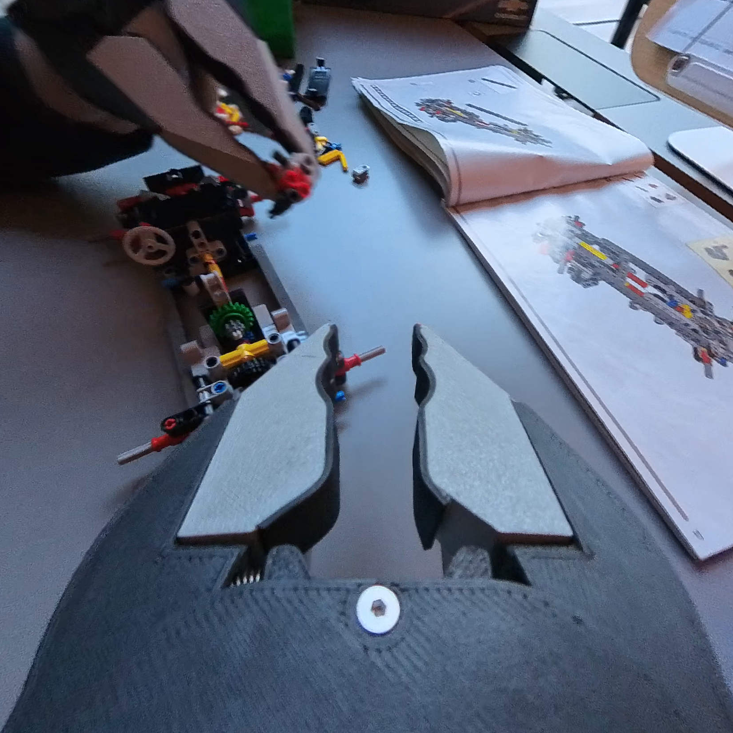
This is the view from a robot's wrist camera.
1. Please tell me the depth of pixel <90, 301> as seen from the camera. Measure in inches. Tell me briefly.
The camera sees pixel <90, 301> at a depth of 9.4 inches.
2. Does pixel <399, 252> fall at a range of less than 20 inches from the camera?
Yes.
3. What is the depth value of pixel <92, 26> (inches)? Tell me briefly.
The camera sees pixel <92, 26> at a depth of 6.5 inches.
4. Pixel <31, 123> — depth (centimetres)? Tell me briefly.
Pixel <31, 123> sits 25.2 centimetres from the camera.
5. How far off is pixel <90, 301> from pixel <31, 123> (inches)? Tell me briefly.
The straight-line distance between pixel <31, 123> and pixel <90, 301> is 5.4 inches.
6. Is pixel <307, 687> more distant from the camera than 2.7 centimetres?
Yes.
